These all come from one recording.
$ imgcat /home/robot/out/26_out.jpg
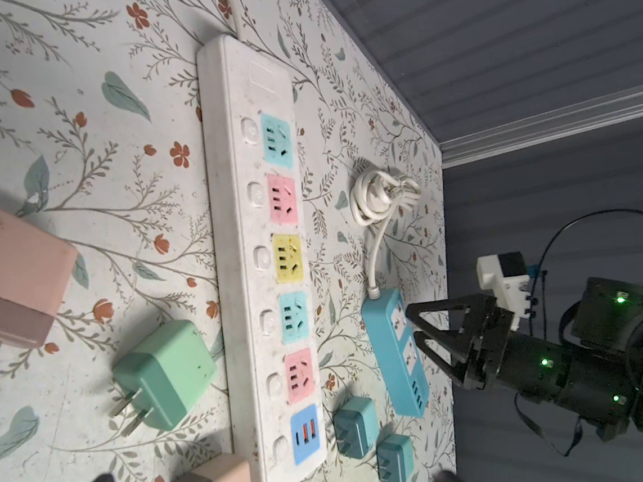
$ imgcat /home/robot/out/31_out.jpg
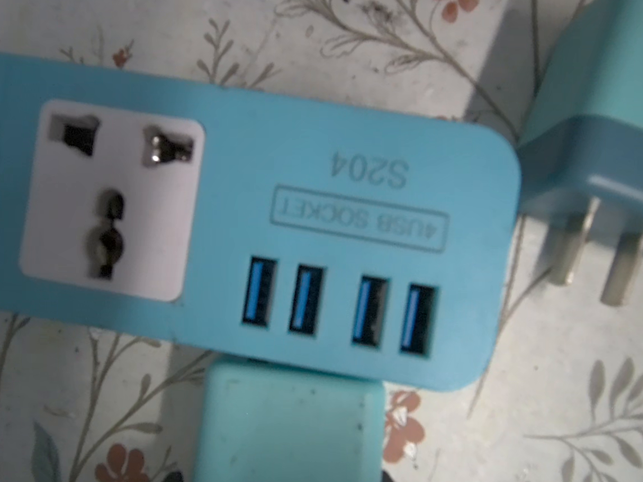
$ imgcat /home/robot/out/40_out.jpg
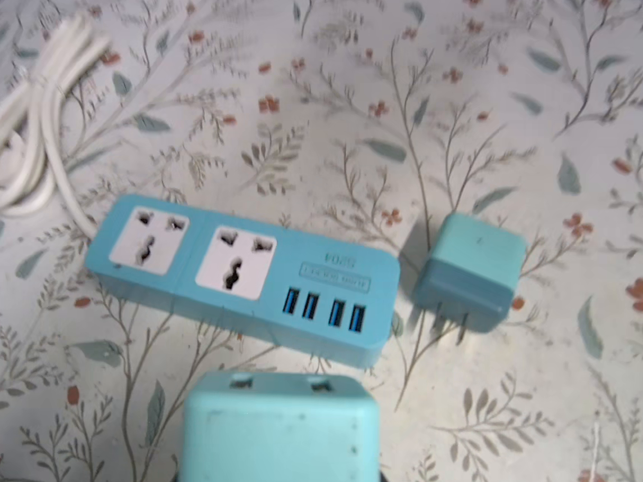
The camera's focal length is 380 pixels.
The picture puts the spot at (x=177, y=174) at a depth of 0.25 m.
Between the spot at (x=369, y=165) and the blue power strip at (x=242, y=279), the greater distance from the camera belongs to the spot at (x=369, y=165).
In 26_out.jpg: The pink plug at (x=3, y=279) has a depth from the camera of 0.13 m.
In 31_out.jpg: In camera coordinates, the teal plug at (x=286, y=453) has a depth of 0.07 m.
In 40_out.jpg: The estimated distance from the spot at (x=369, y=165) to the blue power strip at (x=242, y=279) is 0.12 m.
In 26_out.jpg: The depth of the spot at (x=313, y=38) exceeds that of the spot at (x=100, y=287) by 0.23 m.
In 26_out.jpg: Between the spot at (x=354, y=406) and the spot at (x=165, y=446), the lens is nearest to the spot at (x=165, y=446).
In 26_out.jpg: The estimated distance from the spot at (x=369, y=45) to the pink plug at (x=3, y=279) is 0.56 m.
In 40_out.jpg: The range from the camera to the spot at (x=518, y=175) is 0.26 m.
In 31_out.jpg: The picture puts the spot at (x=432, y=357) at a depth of 0.07 m.
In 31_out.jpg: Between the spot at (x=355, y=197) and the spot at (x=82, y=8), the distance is 0.10 m.
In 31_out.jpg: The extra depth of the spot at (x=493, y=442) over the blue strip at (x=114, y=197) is 0.03 m.
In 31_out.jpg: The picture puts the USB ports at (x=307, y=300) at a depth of 0.08 m.
